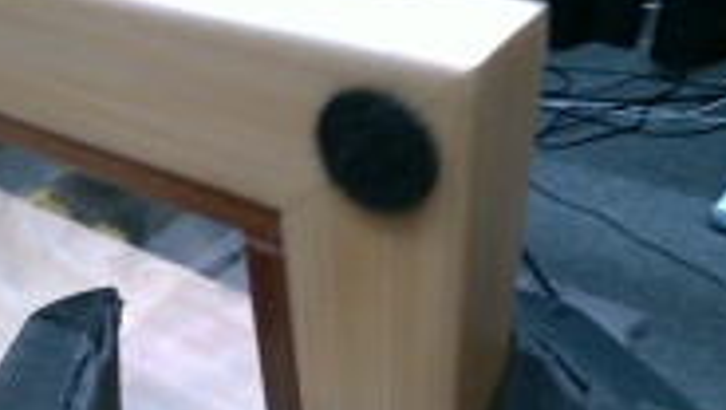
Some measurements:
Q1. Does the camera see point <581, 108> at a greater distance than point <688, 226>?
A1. Yes

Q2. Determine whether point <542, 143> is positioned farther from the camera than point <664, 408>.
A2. Yes

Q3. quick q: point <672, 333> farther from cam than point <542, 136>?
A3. No

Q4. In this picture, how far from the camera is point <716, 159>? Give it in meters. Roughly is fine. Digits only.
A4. 1.8

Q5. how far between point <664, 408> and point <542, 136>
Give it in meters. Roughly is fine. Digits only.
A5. 1.8

